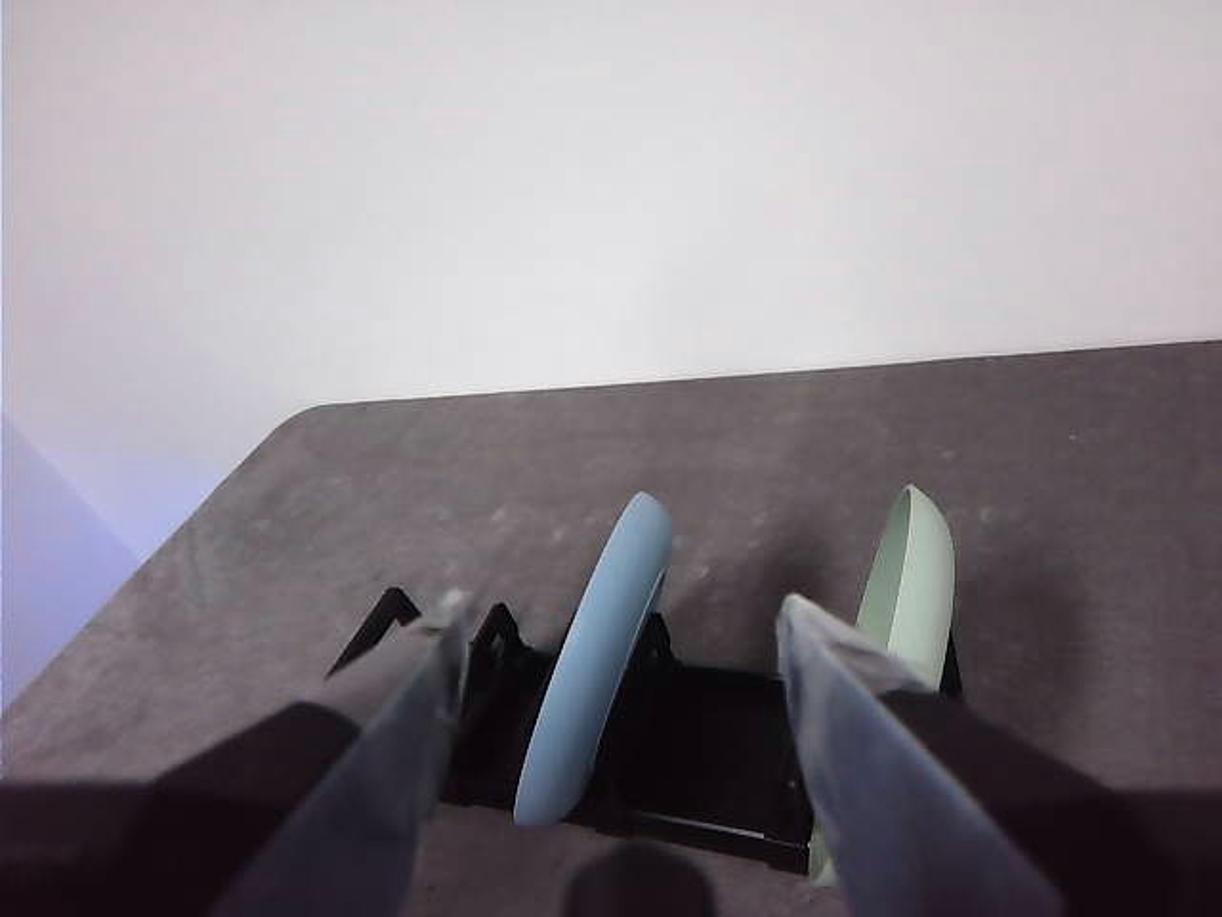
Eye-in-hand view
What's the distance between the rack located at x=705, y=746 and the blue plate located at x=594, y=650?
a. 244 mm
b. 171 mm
b. 171 mm
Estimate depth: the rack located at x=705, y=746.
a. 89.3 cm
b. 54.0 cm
b. 54.0 cm
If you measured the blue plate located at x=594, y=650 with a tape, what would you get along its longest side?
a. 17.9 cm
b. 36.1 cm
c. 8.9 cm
a. 17.9 cm
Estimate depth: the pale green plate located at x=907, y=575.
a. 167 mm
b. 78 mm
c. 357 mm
c. 357 mm
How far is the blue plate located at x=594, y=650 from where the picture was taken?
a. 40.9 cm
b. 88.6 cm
a. 40.9 cm
